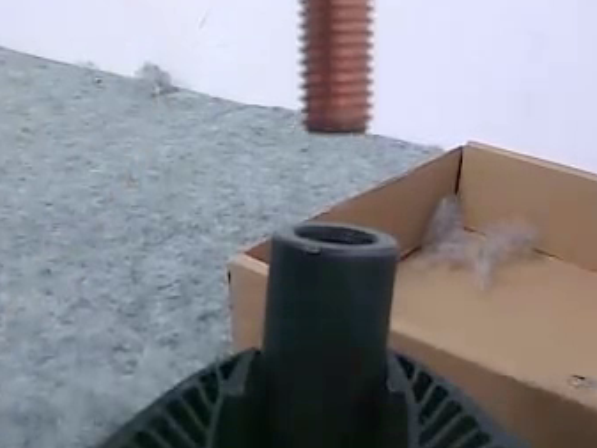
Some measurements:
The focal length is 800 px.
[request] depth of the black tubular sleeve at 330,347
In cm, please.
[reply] 11.9 cm
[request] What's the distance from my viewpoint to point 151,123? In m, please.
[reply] 0.493 m
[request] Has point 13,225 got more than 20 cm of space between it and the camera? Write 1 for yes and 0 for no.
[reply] 1
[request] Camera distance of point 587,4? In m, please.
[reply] 0.402 m
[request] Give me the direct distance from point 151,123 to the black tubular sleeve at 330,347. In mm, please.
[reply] 394 mm
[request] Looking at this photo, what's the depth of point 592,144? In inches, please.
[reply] 16.7 in
